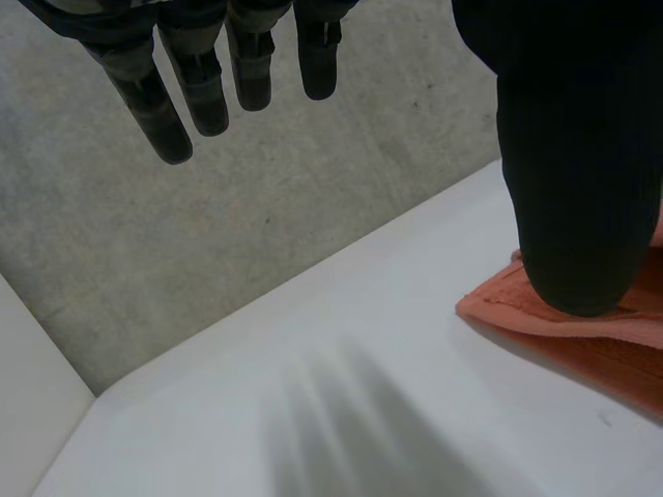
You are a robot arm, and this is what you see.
i need the depth for the point at (9, 122)
(A) 873 mm (B) 547 mm
-> (B)
i need the depth for the point at (26, 200)
(A) 564 mm (B) 996 mm
-> (A)
i need the depth for the point at (25, 310)
(A) 1772 mm (B) 561 mm (C) 997 mm (D) 315 mm
-> (B)
